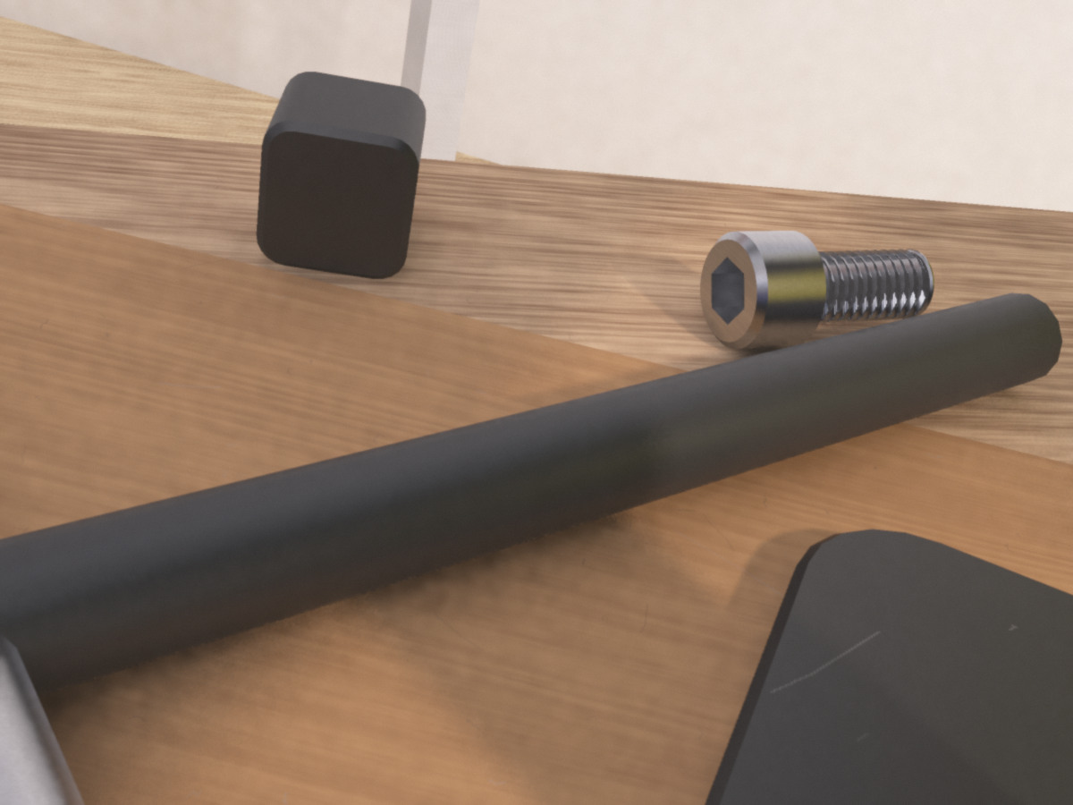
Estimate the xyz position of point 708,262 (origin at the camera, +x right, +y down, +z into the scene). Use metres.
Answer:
(0.046, -0.038, 0.325)

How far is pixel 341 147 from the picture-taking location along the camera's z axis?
0.297 m

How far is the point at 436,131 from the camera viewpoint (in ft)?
6.030

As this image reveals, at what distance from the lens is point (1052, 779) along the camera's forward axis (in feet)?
0.661

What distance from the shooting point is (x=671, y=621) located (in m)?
0.231

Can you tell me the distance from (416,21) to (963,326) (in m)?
1.661

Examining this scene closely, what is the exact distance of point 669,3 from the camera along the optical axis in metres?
2.338

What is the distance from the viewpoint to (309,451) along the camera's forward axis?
0.254 metres

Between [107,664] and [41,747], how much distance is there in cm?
2.9

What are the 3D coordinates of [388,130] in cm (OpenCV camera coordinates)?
(-3.7, -6.8, 30.1)

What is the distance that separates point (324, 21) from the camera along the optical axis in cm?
256.2

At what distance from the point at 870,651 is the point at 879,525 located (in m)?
0.055

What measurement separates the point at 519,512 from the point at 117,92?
8.451ft

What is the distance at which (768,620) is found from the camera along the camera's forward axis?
0.775 feet

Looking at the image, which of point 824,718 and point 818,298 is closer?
point 824,718

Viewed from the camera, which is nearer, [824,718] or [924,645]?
[824,718]

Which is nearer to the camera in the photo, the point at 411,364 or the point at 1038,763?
the point at 1038,763

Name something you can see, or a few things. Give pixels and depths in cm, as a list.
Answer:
- plug (340, 175): 30.1 cm
